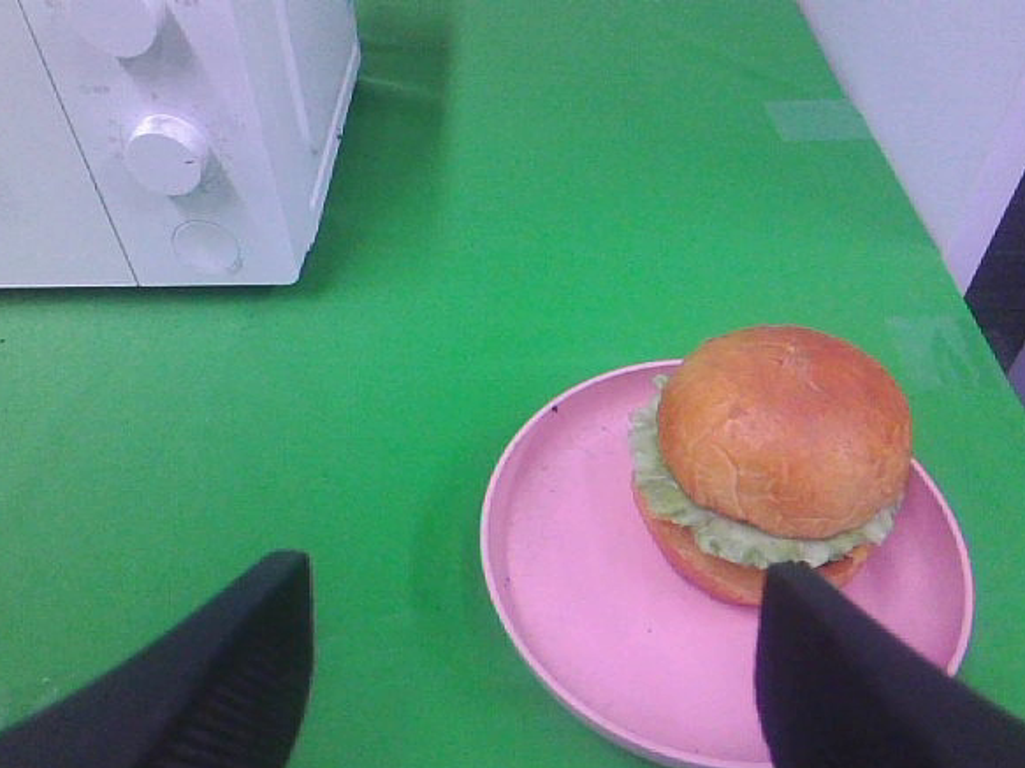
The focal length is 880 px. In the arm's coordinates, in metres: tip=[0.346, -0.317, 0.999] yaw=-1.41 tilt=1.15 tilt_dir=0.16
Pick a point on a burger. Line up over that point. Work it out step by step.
Burger: pixel (781, 454)
Spot straight below the gripper: below the image
Gap right in the image ≈ 0.096 m
Gap up in the image ≈ 0.153 m
Image right, in the arm's axes = (cos(yaw), sin(yaw)) = (cos(-1.41), sin(-1.41)) = (0.160, -0.987)
Image up, in the arm's axes = (-sin(yaw), cos(yaw)) = (0.987, 0.160)
Move = gap right × image right + gap up × image up = 0.096 × (0.160, -0.987) + 0.153 × (0.987, 0.160) = (0.166, -0.070) m
Goal = tip + move = (0.346, -0.317) + (0.166, -0.070) = (0.512, -0.387) m
Length of the move = √(0.166² + (-0.070)²) = 0.180 m
Lined up to begin with (within 0.02 m)? 0.180 ≥ 0.02, so no
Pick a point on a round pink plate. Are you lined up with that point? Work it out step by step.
Round pink plate: pixel (579, 582)
Spot straight below the gripper: below the image
Gap right in the image ≈ 0.024 m
Gap up in the image ≈ 0.151 m
Image right, in the arm's axes = (cos(yaw), sin(yaw)) = (cos(-1.41), sin(-1.41)) = (0.160, -0.987)
Image up, in the arm's axes = (-sin(yaw), cos(yaw)) = (0.987, 0.160)
Move = gap right × image right + gap up × image up = 0.024 × (0.160, -0.987) + 0.151 × (0.987, 0.160) = (0.153, 0.000) m
Goal = tip + move = (0.346, -0.317) + (0.153, 0.000) = (0.499, -0.317) m
Length of the move = √(0.153² + 0.000²) = 0.153 m
Lined up (within 0.02 m)? 0.153 ≥ 0.02, so no
